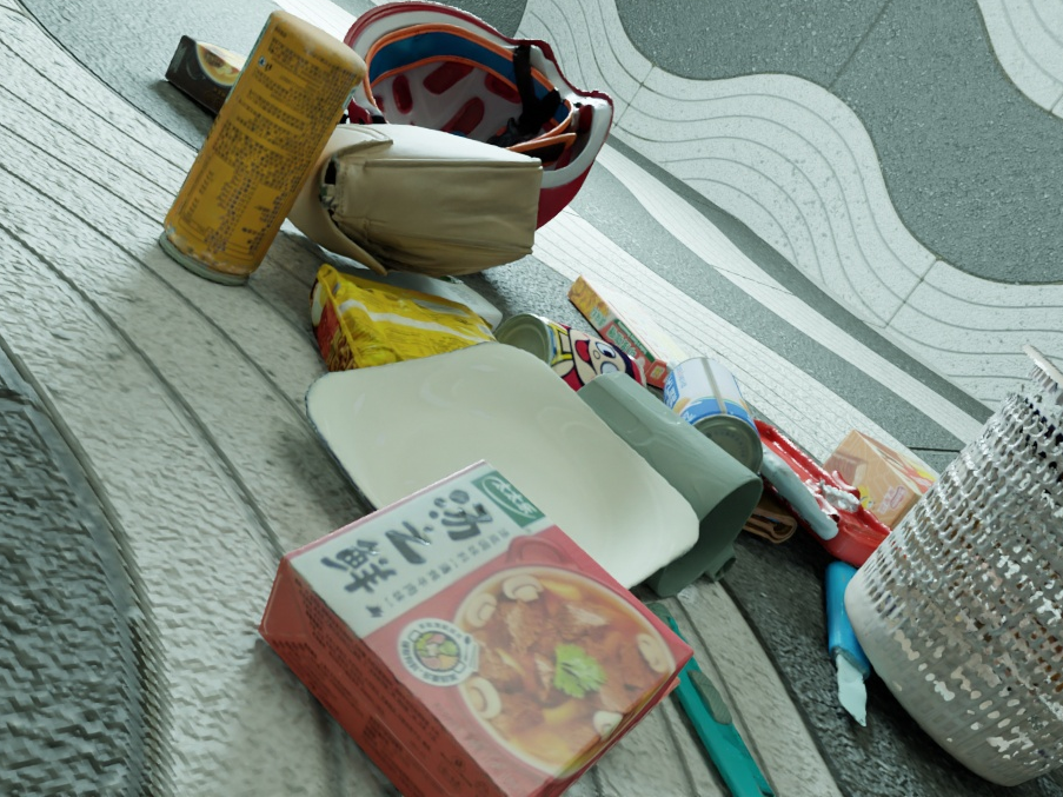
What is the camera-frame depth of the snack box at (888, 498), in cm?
88.5
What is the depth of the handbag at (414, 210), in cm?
70.3
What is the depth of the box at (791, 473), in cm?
82.8
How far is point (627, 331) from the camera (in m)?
1.000
